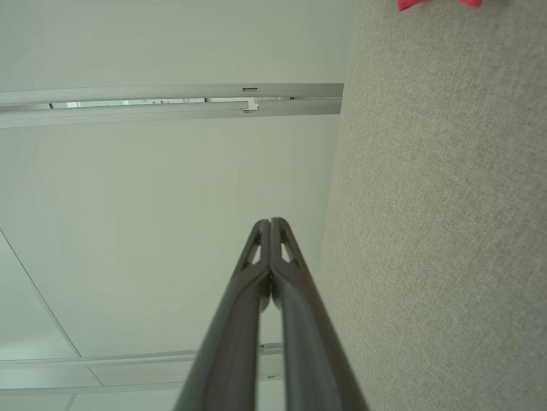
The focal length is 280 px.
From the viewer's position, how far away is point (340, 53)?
65.1cm

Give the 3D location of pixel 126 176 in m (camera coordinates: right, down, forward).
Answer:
(-0.391, -0.076, 0.732)

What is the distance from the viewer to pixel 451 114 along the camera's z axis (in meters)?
0.173

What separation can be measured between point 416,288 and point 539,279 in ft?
0.308

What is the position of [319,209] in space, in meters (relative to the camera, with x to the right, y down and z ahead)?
(0.141, 0.012, 0.864)

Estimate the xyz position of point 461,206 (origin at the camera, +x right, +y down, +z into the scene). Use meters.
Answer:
(0.111, 0.001, 0.170)

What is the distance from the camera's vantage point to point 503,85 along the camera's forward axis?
0.138 metres

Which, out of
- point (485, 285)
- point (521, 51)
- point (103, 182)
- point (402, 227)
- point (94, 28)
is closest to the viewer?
point (521, 51)

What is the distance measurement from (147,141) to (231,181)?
0.237 m

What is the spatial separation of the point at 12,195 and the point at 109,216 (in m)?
0.248

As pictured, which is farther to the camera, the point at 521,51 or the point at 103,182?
the point at 103,182

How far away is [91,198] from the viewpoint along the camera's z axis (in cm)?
74.8

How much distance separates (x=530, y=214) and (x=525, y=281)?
32 mm

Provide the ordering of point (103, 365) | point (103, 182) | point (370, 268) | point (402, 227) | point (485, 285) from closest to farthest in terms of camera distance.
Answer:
point (485, 285), point (402, 227), point (370, 268), point (103, 182), point (103, 365)

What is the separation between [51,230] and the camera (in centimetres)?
77.7

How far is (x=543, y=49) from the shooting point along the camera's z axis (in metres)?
0.118

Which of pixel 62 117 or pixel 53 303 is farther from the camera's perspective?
pixel 53 303

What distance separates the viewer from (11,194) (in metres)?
0.706

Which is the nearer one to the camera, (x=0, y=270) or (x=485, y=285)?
(x=485, y=285)

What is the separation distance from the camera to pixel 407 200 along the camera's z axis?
0.223m

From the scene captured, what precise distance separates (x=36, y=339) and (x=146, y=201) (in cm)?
76.5

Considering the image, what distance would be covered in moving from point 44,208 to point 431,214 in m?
0.917

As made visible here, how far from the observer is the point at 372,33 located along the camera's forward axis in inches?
10.80
